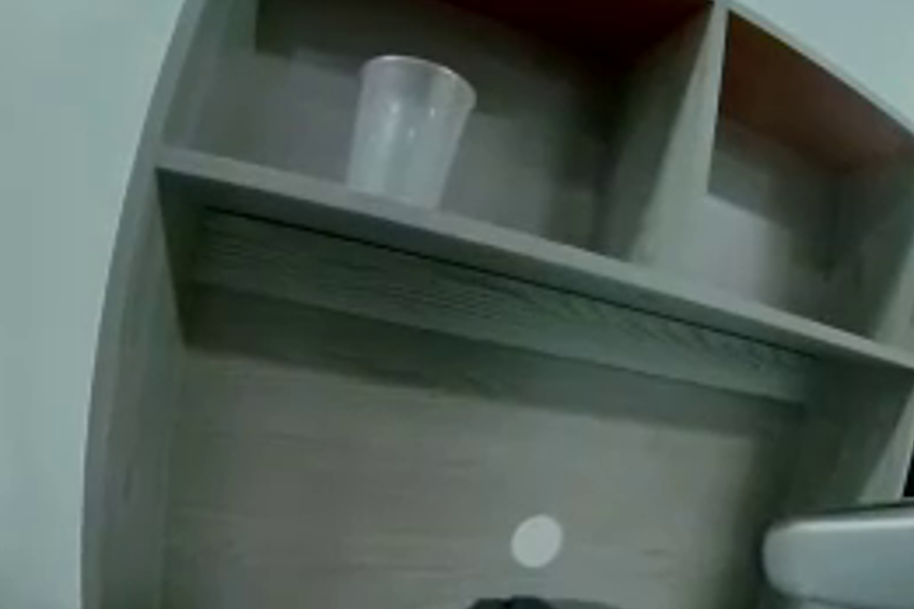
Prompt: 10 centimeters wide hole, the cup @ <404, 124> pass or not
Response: yes

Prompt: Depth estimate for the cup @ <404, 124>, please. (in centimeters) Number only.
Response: 26.2

